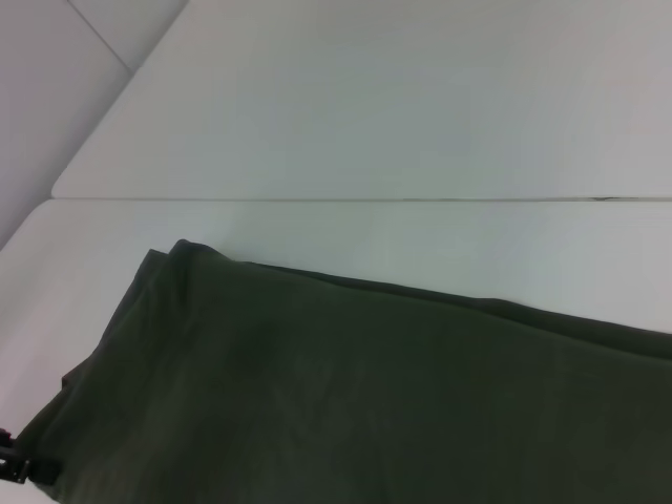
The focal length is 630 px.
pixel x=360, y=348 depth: 42.8 centimeters
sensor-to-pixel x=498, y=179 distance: 46.0 centimeters
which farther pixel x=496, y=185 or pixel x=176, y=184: pixel x=176, y=184
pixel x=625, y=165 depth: 41.4 centimeters
